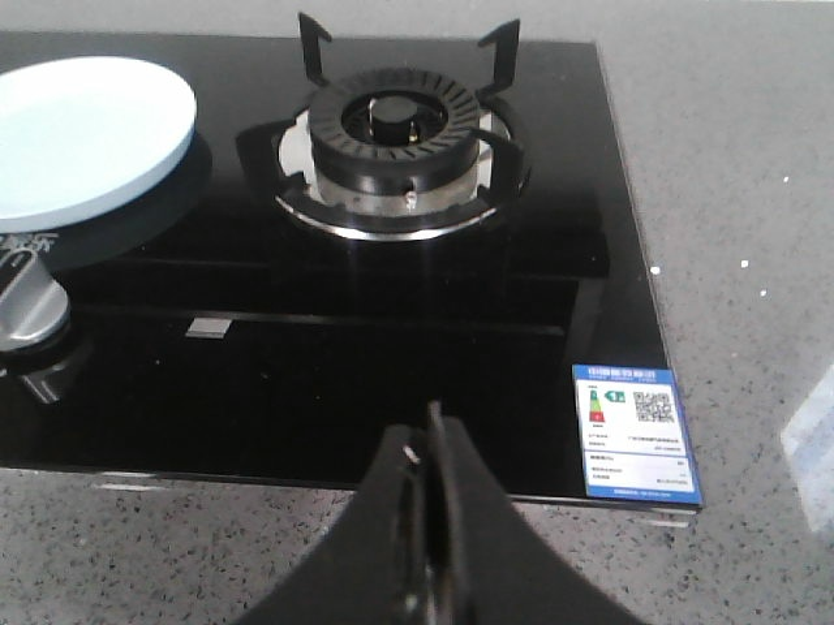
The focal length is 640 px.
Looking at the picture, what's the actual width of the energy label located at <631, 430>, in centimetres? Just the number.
4.6

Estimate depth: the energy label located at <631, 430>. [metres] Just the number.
0.281

